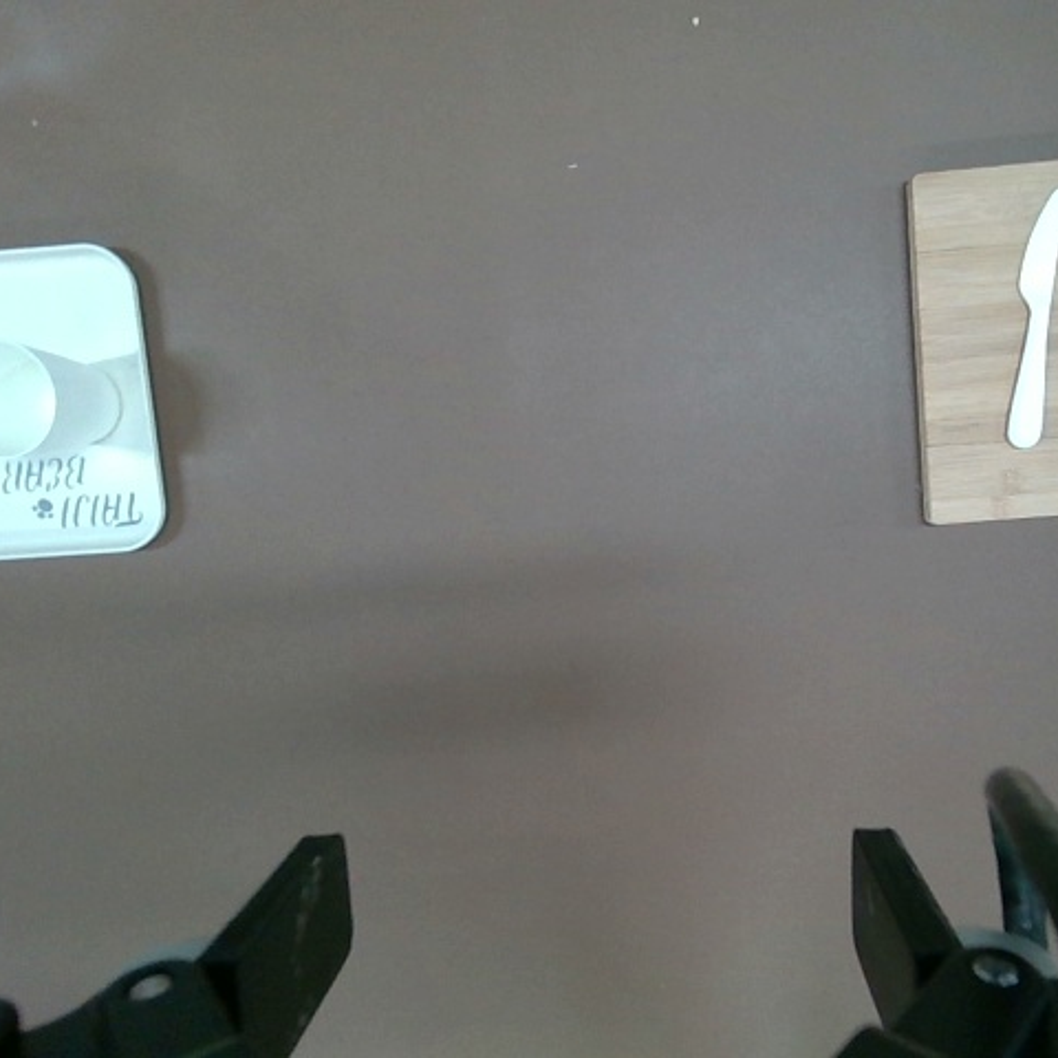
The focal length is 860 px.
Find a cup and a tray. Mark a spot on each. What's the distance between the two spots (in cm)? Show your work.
Cup: at (23, 397), depth ≈ 57.9 cm
Tray: at (102, 519), depth ≈ 62.6 cm
Difference across the image ≈ 8.6 cm
Depth difference = 62.6 − 57.9 = 4.7 cm
Straight-line distance = √(difference across the image² + depth difference²) = √(8.6² + 4.7²) = 9.8 cm
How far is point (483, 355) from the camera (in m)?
0.61
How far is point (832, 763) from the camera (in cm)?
63.0
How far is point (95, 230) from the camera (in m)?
0.60
